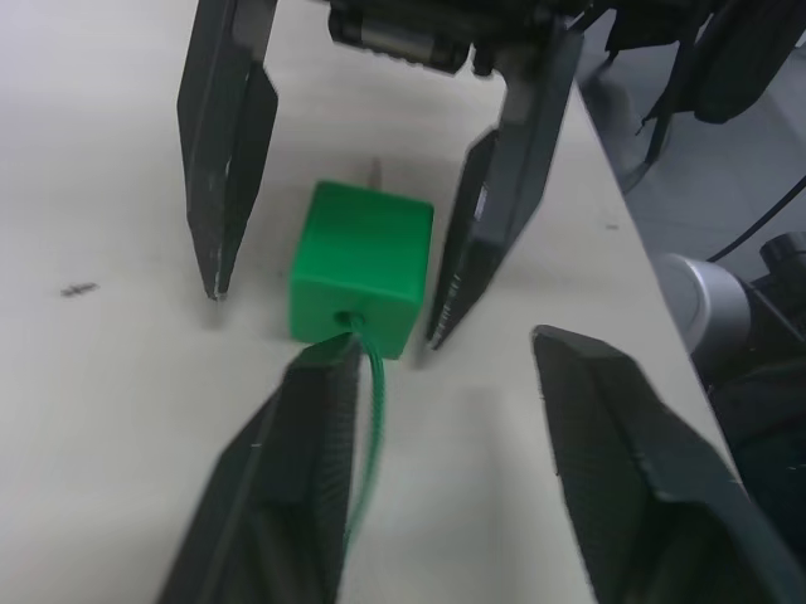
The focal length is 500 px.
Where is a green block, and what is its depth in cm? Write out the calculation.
Position in the image: (365, 242)
Endpoints: (297, 257), (424, 283)
Size in pixels = √((424 − 297)² + (283 − 257)²) = 130 px
Physical size ≈ 2.7 cm
Distance = focal length × physical size / size in pixels = 500 × 2.7 / 130 = 10.4 cm
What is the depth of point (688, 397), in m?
0.131
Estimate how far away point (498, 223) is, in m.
0.102
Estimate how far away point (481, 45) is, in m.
0.113
